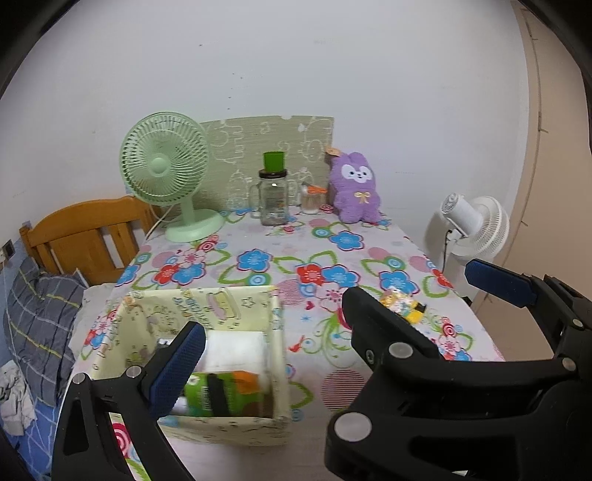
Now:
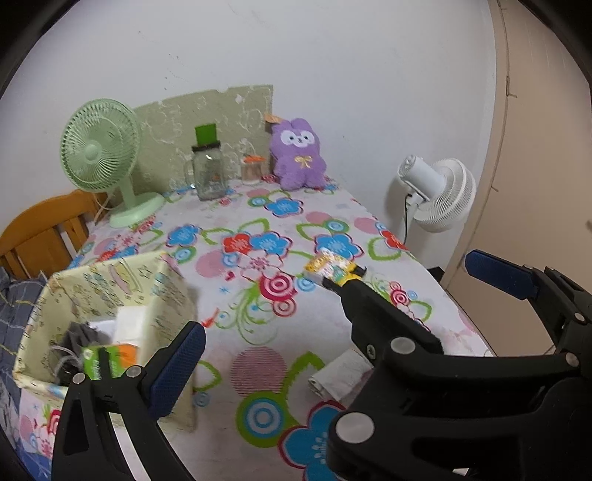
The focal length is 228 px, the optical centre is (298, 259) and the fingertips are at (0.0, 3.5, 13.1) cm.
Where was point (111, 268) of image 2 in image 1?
[210, 295]
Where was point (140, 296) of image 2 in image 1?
[235, 323]
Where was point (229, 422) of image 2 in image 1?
[321, 434]
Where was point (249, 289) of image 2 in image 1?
[329, 319]
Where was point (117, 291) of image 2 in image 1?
[210, 316]
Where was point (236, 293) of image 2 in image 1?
[318, 322]
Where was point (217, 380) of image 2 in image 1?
[309, 398]
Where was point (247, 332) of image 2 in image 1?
[332, 357]
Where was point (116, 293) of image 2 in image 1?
[208, 318]
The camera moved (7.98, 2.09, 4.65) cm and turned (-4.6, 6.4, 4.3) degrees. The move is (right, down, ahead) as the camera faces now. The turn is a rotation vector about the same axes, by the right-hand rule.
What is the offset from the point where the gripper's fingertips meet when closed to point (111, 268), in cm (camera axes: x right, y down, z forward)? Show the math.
Same point in image 1: (210, 295)
Lens distortion: too large to triangulate
Depth by eye: about 18.6 cm
Right of the camera: about -20.3 cm
Down from the camera: about 1.0 cm
Offset = (right, down, depth) - fingertips = (-20.3, 1.0, 18.6) - (0.0, 3.5, 13.1) = (-20.3, -2.5, 5.5) cm
Between the fingers? no
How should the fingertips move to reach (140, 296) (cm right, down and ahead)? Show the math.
Same point in image 1: (235, 323)
Lens distortion: too large to triangulate
Depth by eye: about 21.3 cm
Right of the camera: about -18.1 cm
Down from the camera: about 4.3 cm
Offset = (right, down, depth) - fingertips = (-18.1, 4.3, 21.3) - (0.0, 3.5, 13.1) = (-18.1, 0.8, 8.2) cm
Between the fingers? no
